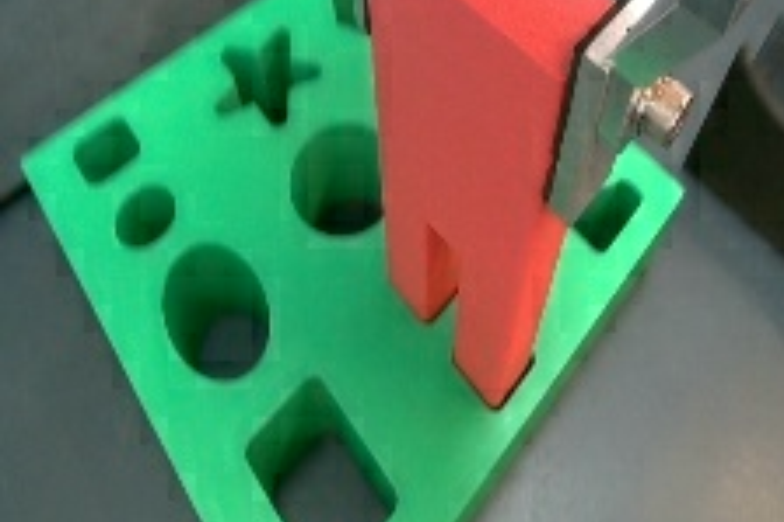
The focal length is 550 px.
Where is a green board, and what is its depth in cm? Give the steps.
Position in the image: (236, 180)
Opposite edges: (66, 130), (521, 439)
Apparent size = sqrt((521 - 66)^2 + (439 - 130)^2) = 550 px
True size ≈ 24.1 cm
Distance = focal length * true size / apparent size = 550 * 24.1 / 550 = 24.1 cm
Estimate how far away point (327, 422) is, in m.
0.247
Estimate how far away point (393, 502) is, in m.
0.212
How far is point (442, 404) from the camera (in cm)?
21.5
